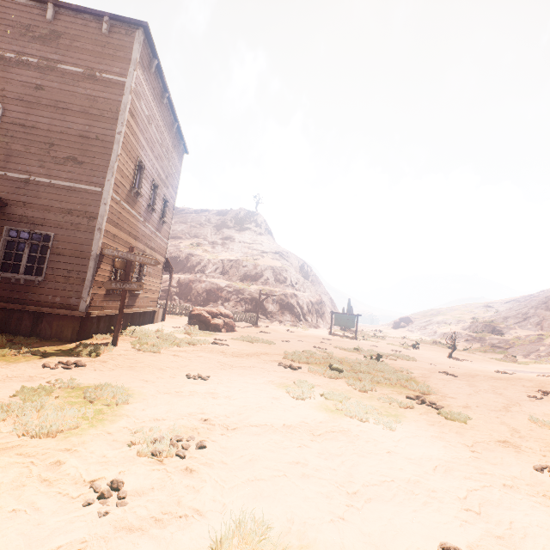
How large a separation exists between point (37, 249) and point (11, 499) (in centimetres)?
1792

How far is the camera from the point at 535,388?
35.0ft

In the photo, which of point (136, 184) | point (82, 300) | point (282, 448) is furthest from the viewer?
point (136, 184)

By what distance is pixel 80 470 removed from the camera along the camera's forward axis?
294 cm

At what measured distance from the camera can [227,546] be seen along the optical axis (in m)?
2.12

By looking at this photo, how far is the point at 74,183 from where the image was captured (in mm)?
8953

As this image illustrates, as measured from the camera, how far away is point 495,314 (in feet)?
125

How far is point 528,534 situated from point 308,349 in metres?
11.3

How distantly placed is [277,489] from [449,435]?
4.05 meters

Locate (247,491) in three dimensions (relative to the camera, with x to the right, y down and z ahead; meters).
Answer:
(-0.29, 2.33, 2.96)

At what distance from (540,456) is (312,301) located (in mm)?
27135

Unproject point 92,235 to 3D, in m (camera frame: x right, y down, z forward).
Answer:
(-5.89, -1.29, 8.88)

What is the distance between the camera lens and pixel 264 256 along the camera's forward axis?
3984 centimetres

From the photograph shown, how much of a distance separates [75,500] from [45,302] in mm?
8058

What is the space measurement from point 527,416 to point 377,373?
404cm

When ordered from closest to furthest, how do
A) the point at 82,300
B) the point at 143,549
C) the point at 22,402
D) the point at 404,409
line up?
the point at 143,549 → the point at 22,402 → the point at 404,409 → the point at 82,300

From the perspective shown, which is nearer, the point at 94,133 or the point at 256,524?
the point at 256,524

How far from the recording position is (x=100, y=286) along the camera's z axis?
937cm

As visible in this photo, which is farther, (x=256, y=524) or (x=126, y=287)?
(x=126, y=287)

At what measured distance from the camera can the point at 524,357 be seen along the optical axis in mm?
22094

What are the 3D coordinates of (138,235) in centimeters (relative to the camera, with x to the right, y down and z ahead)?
(-601, -173, 1213)

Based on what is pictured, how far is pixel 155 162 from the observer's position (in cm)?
1284

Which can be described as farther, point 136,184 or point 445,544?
point 136,184
